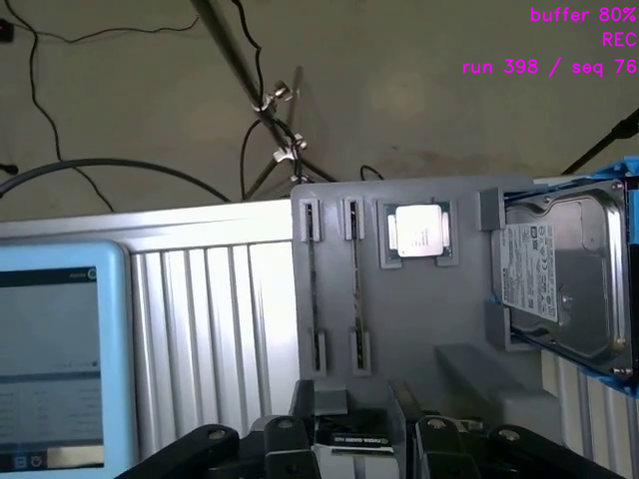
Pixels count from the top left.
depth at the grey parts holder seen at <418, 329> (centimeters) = 33.4
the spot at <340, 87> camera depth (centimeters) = 117.9
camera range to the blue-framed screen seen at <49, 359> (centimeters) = 32.0
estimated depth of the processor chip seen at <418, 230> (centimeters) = 32.1
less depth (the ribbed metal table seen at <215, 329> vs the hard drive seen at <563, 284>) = hard drive
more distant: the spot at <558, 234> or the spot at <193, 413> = spot at <193, 413>
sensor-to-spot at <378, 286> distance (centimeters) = 33.4
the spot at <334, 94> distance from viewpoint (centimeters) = 117.9
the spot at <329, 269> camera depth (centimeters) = 33.5
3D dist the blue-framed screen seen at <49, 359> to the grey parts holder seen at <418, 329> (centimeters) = 30.8
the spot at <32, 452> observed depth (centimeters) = 31.8
